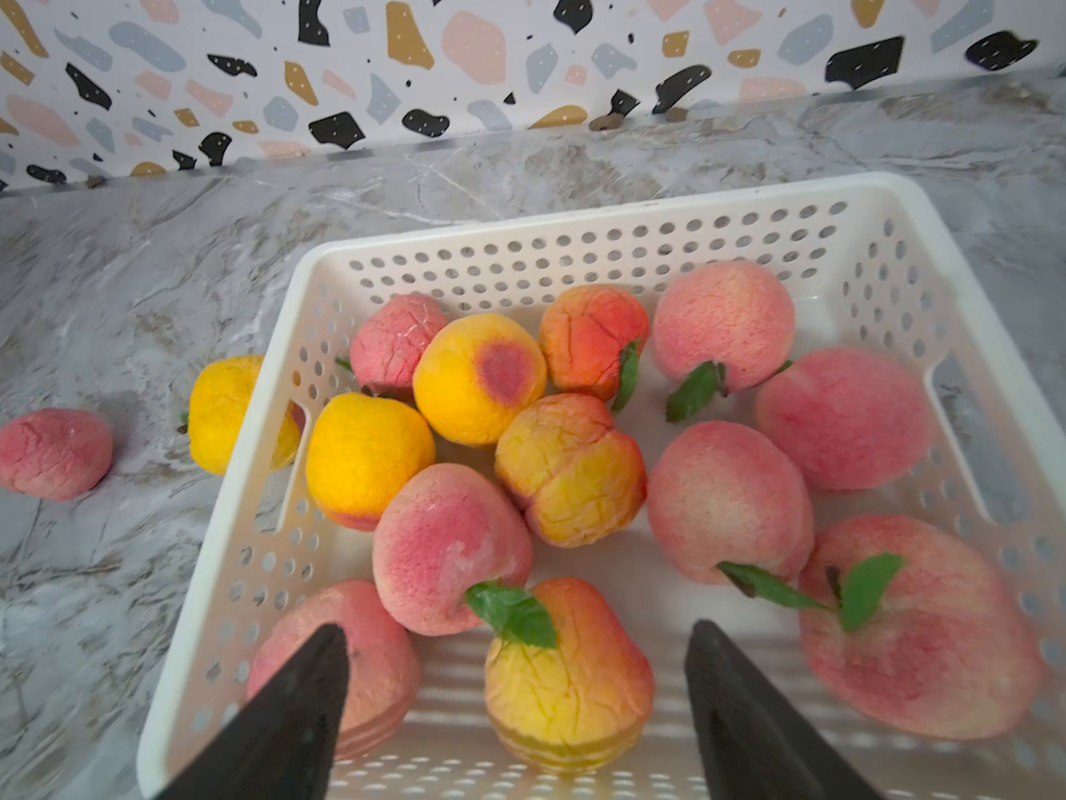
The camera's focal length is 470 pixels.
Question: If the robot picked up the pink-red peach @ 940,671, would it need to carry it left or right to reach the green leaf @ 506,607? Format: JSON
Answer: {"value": "left"}

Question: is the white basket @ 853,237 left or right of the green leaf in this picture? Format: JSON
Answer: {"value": "right"}

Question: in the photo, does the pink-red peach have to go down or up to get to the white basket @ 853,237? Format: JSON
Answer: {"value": "up"}

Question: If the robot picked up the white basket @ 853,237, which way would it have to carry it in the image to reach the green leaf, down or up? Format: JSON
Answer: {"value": "down"}

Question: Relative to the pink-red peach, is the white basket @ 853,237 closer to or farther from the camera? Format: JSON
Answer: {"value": "farther"}

